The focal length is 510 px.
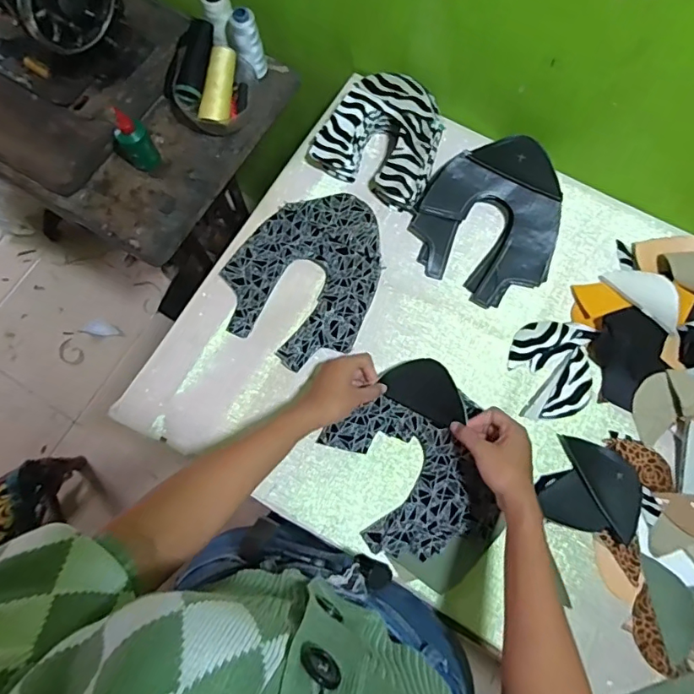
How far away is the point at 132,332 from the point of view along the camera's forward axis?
1.42 m

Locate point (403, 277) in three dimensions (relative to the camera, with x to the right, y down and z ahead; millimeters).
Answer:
(78, -101, 697)

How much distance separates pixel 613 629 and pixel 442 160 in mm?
617

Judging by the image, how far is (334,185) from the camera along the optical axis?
71.7cm

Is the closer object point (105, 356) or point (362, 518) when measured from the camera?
point (362, 518)

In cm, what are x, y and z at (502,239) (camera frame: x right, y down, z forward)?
(21.7, -15.4, 69.2)

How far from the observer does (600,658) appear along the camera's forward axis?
23.82 inches

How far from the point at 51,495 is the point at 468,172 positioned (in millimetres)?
1121

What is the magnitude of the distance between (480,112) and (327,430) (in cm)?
49.4

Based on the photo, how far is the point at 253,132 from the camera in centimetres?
74.8

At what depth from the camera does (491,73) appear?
0.63 m

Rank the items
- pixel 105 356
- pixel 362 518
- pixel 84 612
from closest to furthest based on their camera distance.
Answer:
pixel 84 612 → pixel 362 518 → pixel 105 356

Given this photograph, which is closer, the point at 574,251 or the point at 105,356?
the point at 574,251

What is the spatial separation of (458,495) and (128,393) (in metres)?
0.43

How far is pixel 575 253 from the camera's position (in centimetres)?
70.0

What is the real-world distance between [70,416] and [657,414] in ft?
4.45

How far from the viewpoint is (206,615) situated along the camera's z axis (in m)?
0.28

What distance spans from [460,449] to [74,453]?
3.704 ft

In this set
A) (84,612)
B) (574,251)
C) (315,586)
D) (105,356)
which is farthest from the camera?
(105,356)

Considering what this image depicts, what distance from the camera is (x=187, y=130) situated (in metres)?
0.74

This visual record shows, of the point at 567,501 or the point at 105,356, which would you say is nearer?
the point at 567,501

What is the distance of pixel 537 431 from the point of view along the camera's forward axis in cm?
65.4

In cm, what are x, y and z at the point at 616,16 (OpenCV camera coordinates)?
(27.6, -33.9, 48.0)
